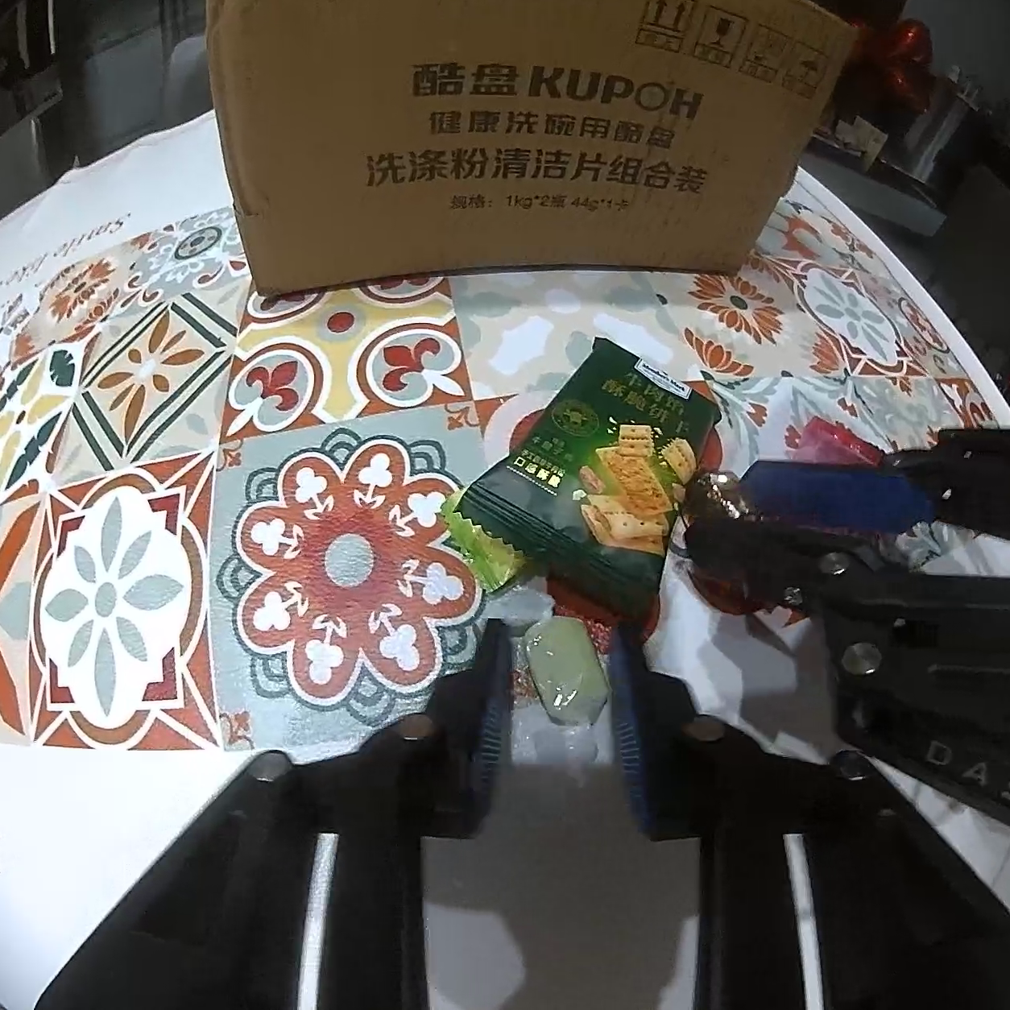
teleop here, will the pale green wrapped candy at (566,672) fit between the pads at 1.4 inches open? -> yes
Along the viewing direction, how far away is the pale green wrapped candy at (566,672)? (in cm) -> 11.9 centimeters
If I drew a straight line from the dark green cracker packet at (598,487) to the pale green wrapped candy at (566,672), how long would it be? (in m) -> 0.048 meters
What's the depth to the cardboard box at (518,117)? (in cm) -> 13.0 centimeters
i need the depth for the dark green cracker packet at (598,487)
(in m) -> 0.127 meters
